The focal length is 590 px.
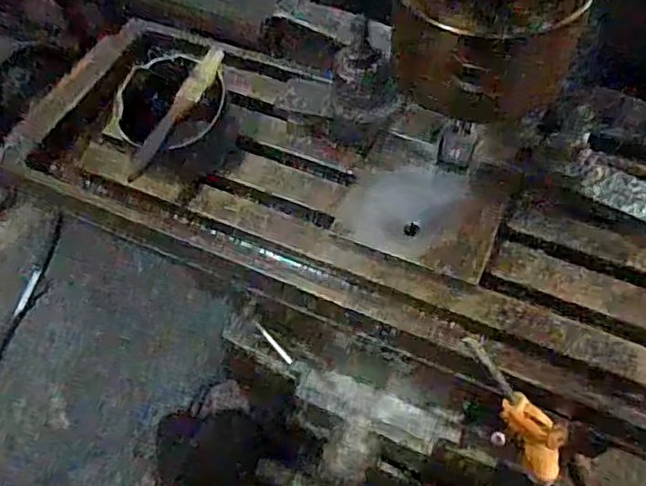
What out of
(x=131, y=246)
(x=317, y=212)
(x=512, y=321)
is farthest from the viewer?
(x=131, y=246)

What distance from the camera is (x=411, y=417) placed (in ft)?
1.952

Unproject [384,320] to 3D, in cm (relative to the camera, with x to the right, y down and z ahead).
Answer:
(5.1, 6.3, 48.3)

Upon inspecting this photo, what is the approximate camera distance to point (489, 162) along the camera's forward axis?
1.635ft

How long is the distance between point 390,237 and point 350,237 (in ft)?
0.111

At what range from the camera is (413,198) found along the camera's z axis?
504mm

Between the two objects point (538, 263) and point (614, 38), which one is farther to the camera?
point (614, 38)

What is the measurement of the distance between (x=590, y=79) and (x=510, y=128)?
10.7cm

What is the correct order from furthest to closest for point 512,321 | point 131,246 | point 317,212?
point 131,246, point 317,212, point 512,321

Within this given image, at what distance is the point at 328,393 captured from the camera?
0.613m

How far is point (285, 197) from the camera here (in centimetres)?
53.5

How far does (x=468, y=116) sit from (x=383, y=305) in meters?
0.175

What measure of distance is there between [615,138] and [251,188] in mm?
333

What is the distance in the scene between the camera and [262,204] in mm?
536

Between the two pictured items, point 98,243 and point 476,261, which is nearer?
point 476,261

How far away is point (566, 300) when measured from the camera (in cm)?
47.0

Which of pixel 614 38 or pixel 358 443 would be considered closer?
pixel 614 38

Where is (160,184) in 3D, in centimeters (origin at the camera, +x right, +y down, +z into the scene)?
(-14.6, -5.3, 52.6)

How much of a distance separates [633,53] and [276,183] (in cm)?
34.3

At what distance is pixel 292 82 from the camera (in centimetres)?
56.2

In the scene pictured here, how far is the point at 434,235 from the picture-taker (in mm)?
485

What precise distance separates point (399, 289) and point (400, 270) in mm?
15

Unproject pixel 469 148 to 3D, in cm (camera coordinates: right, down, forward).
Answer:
(12.4, -8.0, 50.0)
